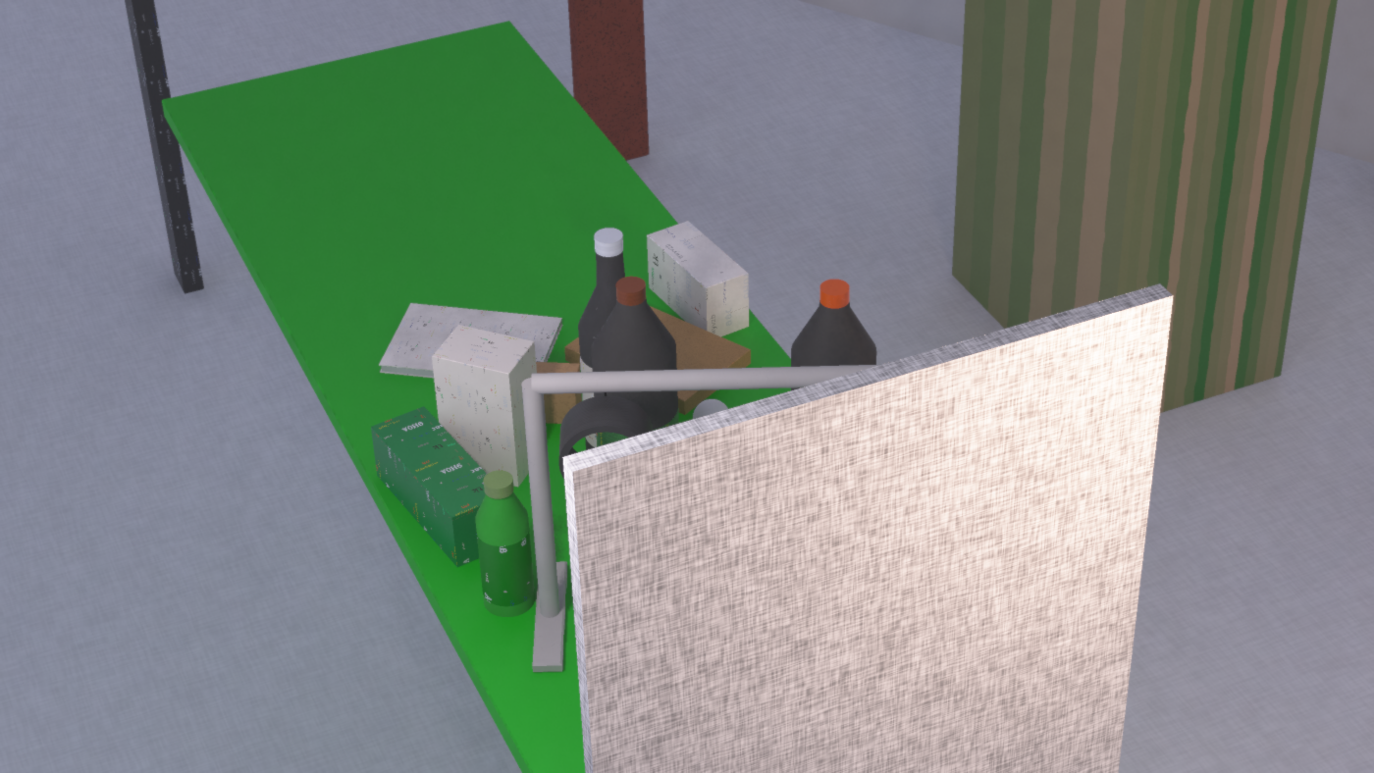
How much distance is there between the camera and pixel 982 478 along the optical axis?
6.757 feet

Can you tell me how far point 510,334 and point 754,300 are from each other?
67.65 inches

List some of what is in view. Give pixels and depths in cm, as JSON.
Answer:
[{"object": "box", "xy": [698, 280], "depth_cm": 286.6}]

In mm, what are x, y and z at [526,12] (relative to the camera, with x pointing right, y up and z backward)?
(-369, 860, -5545)

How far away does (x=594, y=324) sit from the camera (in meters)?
2.580

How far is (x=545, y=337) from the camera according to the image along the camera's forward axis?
289.5 centimetres

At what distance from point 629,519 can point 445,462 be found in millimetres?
728

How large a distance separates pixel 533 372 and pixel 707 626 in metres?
0.697

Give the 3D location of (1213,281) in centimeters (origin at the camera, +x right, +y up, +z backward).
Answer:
(90.2, 18.1, -413.7)

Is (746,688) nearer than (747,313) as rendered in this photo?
Yes

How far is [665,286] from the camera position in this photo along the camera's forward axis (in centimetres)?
295.1

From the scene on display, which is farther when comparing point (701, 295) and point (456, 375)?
point (701, 295)

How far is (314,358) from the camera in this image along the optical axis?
2893 millimetres

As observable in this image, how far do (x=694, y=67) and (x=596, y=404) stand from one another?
10.107ft

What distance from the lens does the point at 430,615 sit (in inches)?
153.15

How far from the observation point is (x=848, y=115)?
16.843 ft

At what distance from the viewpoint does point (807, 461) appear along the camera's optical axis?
1962 millimetres

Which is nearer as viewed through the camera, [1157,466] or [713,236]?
[1157,466]
